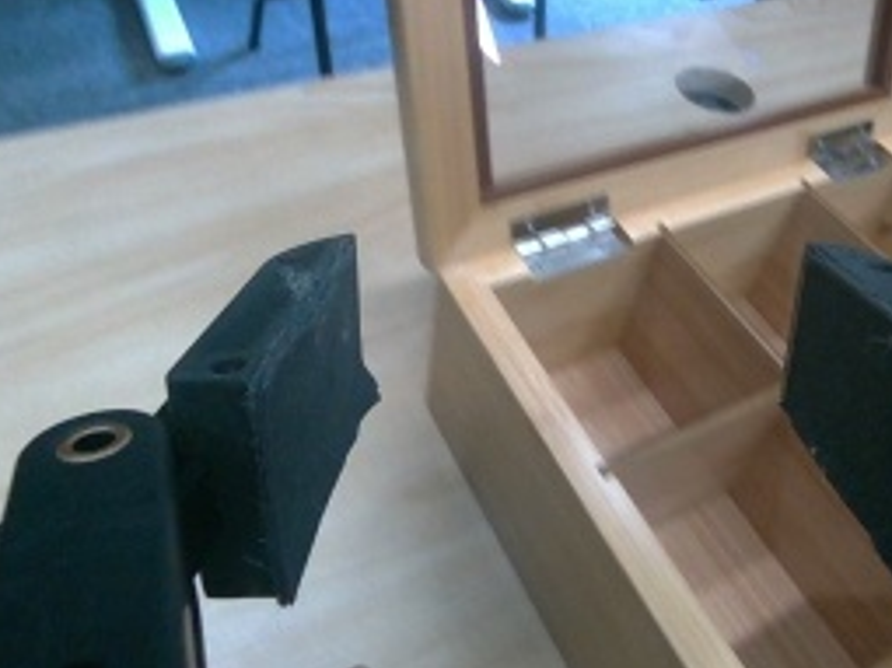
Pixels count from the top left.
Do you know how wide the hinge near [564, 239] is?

approx. 20 mm

